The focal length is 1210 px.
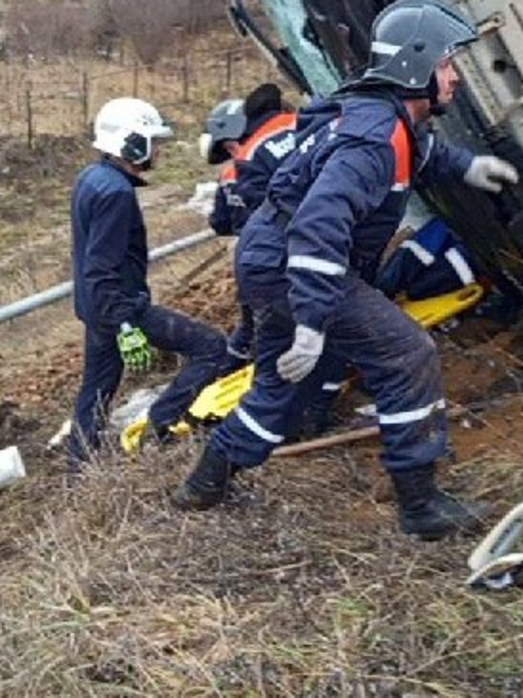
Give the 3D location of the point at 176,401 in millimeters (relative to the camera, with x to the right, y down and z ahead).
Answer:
(-338, 206, 4888)

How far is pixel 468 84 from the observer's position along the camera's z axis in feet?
11.9

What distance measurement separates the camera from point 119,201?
4.63 meters

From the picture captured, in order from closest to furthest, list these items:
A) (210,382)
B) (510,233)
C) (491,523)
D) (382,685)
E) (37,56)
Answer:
(382,685) < (491,523) < (510,233) < (210,382) < (37,56)

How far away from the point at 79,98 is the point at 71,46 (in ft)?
15.7

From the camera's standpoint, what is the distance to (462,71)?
3615 mm

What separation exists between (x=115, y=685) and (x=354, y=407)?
1982mm

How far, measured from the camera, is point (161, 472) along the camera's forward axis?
13.5 feet

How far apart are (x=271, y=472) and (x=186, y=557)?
2.15 ft

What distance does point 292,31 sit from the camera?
4709 millimetres

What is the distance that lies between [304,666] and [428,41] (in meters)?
1.67

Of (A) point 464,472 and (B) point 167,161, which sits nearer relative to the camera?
(A) point 464,472

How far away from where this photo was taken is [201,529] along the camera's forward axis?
11.8 feet

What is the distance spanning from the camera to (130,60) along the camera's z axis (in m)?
21.2

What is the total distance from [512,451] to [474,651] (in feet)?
3.69

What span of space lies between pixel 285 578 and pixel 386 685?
0.64 meters

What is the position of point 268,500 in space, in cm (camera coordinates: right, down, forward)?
(2, 46, 378)

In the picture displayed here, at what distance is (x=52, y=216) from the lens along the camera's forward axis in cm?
1265

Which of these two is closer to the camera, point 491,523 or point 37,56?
point 491,523

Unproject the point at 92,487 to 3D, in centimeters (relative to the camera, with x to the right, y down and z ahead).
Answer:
(-56, 46, 409)

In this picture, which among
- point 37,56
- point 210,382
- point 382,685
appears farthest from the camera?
point 37,56

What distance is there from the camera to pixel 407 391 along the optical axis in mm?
3405
